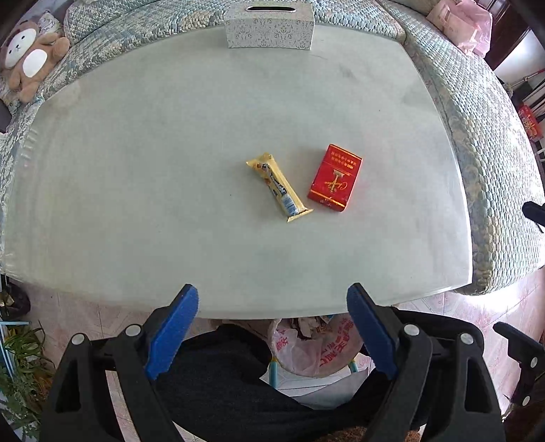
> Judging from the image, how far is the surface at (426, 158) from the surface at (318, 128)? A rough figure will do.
About 9 in.
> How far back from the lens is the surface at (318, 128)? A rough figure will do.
About 13 in.
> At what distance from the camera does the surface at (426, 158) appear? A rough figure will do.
About 13 in.
